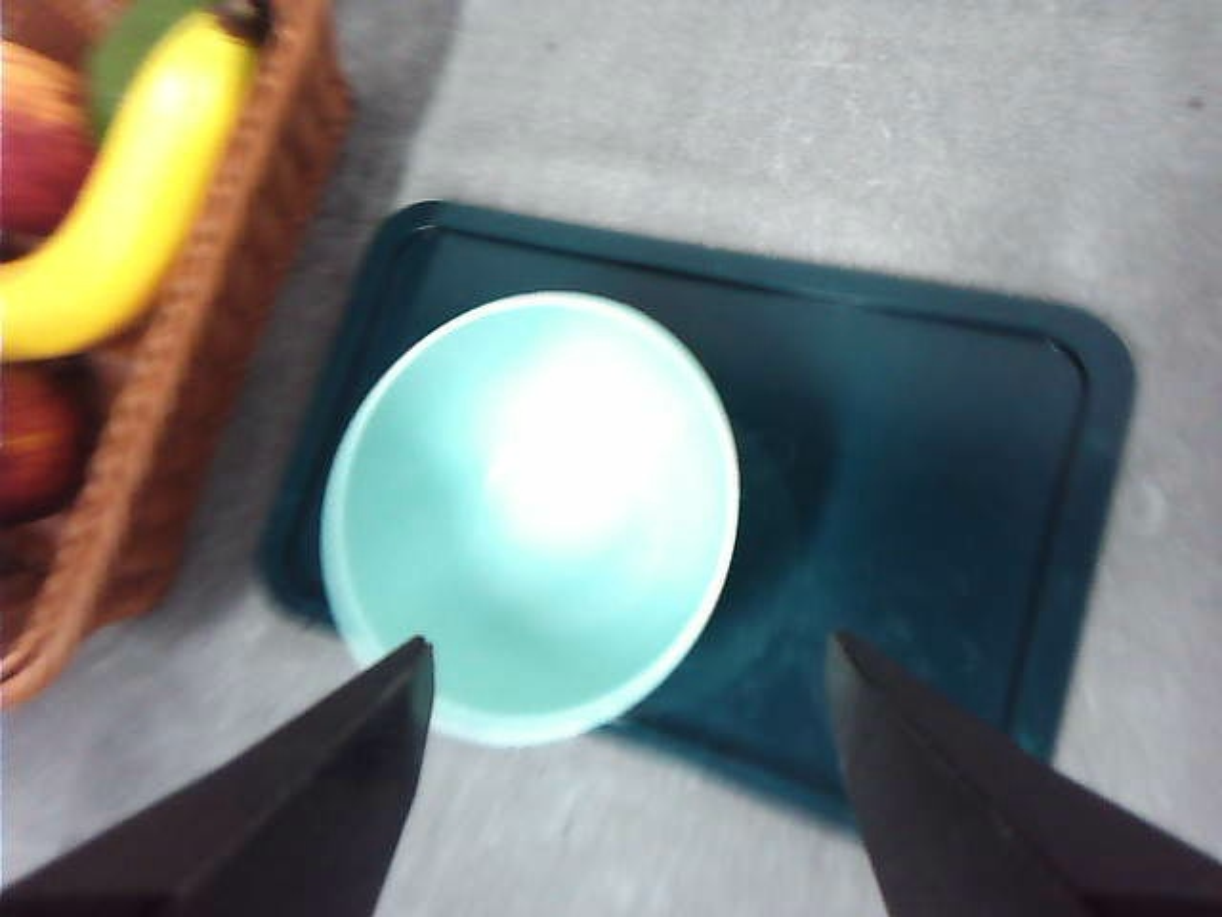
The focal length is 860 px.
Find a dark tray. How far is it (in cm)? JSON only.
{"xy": [930, 430], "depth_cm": 26.3}
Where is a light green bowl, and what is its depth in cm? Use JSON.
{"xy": [531, 501], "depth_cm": 29.5}
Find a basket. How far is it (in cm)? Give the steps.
Location: (96, 564)
Opposite edges: (15, 702), (335, 46)
Apparent size = √((335 − 15)² + (702 − 46)²) = 730 px
Actual size ≈ 25.0 cm
Distance = focal length × actual size / apparent size = 860 × 25.0 / 730 = 29.5 cm
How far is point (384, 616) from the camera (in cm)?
25.2
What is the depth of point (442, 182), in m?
0.338
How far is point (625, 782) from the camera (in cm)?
27.1
